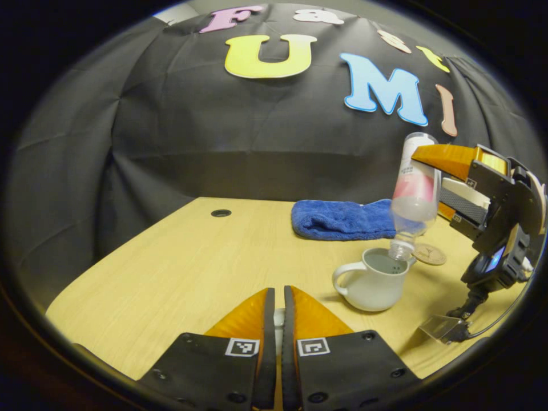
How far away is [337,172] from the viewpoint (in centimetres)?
59.6

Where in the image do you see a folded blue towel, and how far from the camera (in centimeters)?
[343,220], 41.4 centimeters

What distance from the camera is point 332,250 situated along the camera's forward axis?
0.336m

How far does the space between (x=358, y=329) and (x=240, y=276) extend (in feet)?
0.612

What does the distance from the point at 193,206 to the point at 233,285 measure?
43.3 centimetres

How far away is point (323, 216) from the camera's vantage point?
39.5 cm

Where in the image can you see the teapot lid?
(278,318)

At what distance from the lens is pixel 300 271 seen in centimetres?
27.1

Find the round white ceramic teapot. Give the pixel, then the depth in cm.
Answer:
(372, 281), 17.0 cm

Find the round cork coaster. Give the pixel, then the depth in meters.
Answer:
(430, 254), 0.276 meters

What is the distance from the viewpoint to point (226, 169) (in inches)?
24.02

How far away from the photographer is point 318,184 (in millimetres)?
617

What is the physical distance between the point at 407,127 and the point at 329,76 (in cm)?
36.5

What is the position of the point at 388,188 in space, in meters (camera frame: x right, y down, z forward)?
(0.439, -0.078, 0.604)

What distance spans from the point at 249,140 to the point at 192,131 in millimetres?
209

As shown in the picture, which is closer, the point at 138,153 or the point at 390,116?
the point at 390,116

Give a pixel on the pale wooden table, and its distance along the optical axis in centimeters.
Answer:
(186,268), 25.7 centimeters

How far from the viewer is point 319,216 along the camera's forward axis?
0.395 m

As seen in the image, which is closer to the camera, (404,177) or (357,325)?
(357,325)

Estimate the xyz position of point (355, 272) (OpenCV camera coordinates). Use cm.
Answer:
(9.8, 9.0, 19.1)

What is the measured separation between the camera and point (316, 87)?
1.626ft

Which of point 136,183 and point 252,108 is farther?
point 136,183

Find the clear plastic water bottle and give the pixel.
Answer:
(414, 191)
